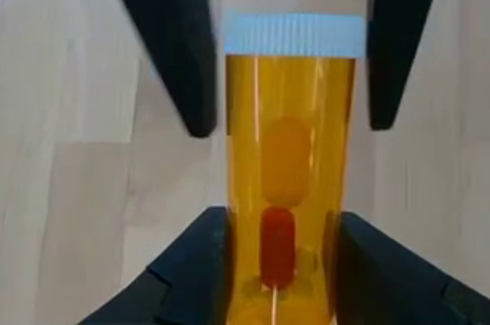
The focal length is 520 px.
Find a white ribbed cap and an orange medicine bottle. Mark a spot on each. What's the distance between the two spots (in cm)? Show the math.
White ribbed cap: pixel (262, 35), depth ≈ 9.2 cm
Orange medicine bottle: pixel (294, 53), depth ≈ 9.2 cm
Gap across the image ≈ 0.6 cm
Depth gap = 9.2 − 9.2 = 0.0 cm
Distance = √(gap across the image² + depth gap²) = √(0.6² + 0.0²) = 0.6 cm
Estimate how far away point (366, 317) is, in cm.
8.3
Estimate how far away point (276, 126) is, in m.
0.09
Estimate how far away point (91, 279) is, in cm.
29.8
